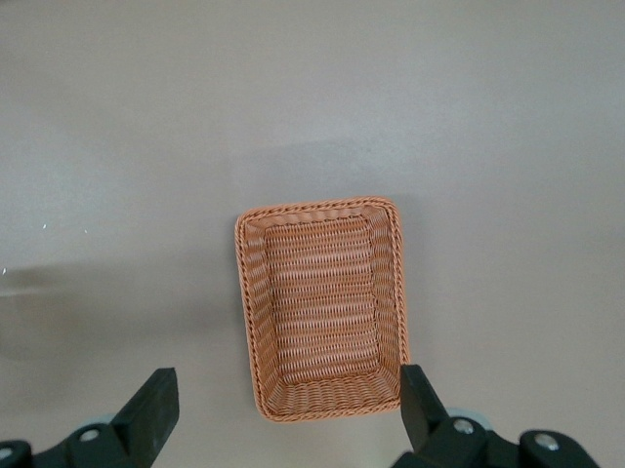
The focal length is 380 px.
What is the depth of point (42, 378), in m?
0.639
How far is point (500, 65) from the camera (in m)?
0.591
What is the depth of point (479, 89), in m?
0.595
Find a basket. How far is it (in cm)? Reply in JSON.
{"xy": [322, 270], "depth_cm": 62.5}
